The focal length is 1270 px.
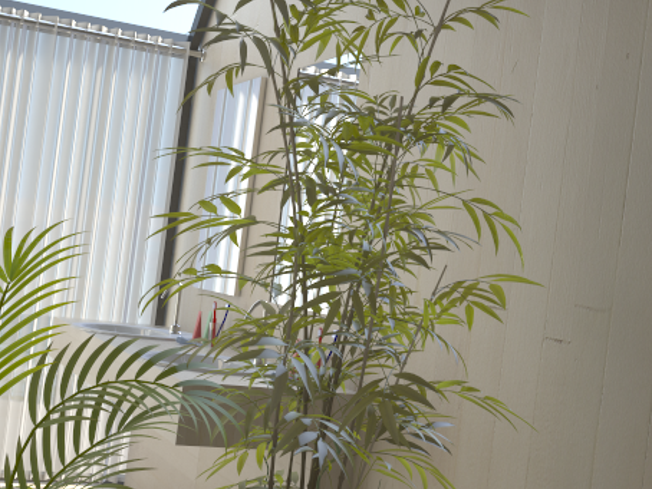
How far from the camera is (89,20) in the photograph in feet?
19.9

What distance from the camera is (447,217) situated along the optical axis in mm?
3341

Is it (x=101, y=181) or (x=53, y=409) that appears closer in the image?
(x=53, y=409)

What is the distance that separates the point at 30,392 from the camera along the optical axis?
235cm

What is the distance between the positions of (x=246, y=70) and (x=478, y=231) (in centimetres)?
314

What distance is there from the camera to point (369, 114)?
2542 millimetres

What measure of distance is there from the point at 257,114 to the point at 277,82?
0.19 meters

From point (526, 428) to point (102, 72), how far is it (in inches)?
146

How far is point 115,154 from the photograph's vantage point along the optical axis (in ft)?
19.6

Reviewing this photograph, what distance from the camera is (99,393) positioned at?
2296mm

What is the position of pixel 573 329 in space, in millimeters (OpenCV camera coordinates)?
(527, 181, 2671)

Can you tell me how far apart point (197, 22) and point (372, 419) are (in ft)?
13.1

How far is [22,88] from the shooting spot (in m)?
5.87

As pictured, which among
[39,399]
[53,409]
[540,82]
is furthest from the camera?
[39,399]

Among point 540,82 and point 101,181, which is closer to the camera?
point 540,82

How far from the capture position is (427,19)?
3631 mm

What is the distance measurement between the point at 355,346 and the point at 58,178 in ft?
12.3

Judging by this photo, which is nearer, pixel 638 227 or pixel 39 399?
pixel 638 227

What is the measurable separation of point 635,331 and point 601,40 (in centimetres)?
67

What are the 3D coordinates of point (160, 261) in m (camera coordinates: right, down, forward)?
(-0.76, 0.08, 6.05)

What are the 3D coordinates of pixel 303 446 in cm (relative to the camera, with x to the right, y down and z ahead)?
(-4, 39, 248)

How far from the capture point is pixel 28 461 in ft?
19.3

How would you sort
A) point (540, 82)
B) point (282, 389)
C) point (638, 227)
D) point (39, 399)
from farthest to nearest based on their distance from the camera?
1. point (39, 399)
2. point (540, 82)
3. point (638, 227)
4. point (282, 389)
